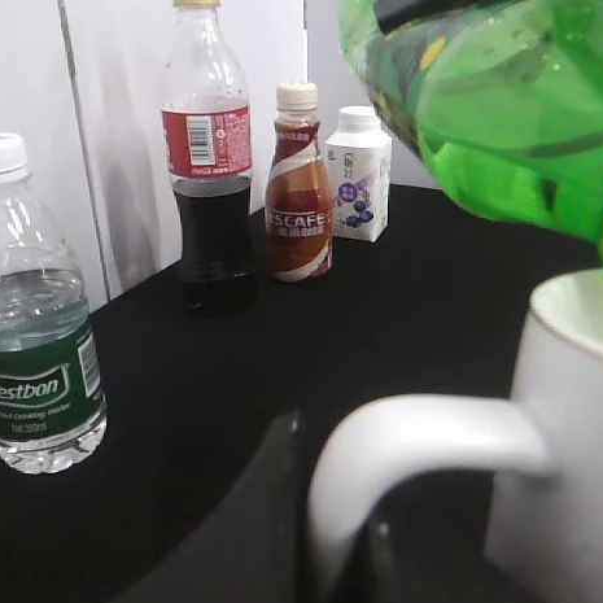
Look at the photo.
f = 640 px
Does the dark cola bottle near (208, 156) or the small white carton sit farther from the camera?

the small white carton

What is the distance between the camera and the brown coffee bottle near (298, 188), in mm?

526 mm

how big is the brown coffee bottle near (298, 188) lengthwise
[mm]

161 mm

